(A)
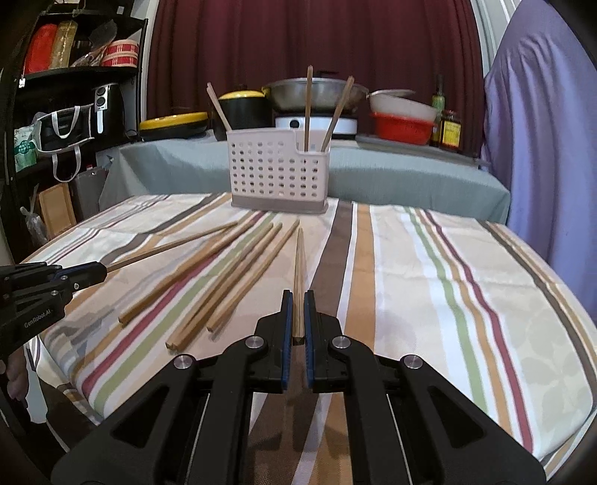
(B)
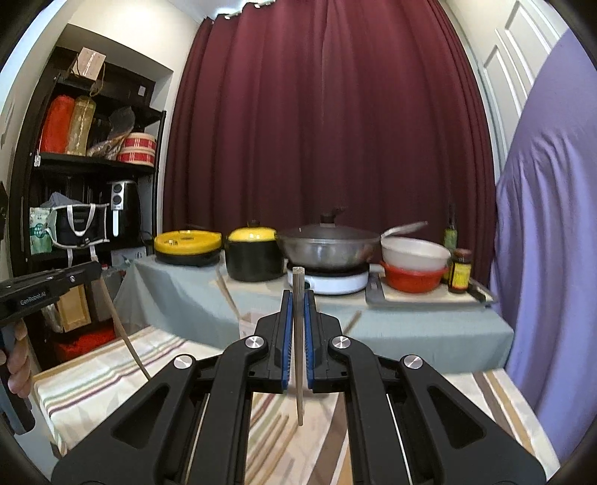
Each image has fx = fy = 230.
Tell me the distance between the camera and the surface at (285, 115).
1019mm.
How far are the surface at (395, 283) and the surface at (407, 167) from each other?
566mm.
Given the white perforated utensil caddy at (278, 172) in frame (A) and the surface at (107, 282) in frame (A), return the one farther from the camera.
The white perforated utensil caddy at (278, 172) in frame (A).
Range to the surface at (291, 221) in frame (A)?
371mm.
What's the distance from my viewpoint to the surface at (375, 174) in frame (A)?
492mm.
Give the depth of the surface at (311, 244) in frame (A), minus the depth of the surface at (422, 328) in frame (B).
-174mm.
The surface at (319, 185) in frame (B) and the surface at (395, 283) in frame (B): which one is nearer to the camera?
The surface at (395, 283) in frame (B).
